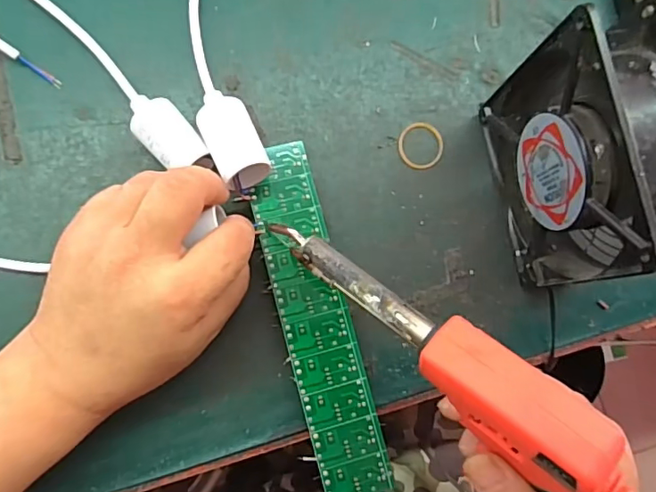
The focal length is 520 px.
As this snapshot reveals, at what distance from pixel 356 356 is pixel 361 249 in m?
0.07

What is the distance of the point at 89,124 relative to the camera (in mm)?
312

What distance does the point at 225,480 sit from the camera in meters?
0.44

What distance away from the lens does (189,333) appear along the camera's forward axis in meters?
0.25

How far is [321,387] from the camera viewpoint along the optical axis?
0.938 feet

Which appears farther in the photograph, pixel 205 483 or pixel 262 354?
pixel 205 483

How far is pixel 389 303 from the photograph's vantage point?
0.783 ft

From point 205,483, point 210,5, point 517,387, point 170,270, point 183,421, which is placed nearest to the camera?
point 517,387

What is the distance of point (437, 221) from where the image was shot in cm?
32.5

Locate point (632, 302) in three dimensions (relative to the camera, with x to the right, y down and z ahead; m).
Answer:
(0.198, 0.037, 0.331)

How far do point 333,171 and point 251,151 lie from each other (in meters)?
0.06

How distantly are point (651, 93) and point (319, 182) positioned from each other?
176mm

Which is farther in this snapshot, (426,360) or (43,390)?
(43,390)

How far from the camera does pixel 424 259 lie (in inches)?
12.63

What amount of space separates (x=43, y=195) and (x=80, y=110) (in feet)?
0.18

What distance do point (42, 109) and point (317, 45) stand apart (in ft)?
0.56

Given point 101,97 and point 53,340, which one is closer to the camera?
point 53,340

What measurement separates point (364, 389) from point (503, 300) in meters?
0.10

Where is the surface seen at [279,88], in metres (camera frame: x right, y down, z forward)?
(-0.030, -0.098, 0.328)

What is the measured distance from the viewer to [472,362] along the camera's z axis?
209mm

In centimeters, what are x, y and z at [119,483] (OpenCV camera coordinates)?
(-11.5, 13.2, 28.3)

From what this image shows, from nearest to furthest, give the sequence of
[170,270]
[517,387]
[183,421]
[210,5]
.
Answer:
[517,387], [170,270], [183,421], [210,5]

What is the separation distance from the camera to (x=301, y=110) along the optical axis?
12.85 inches
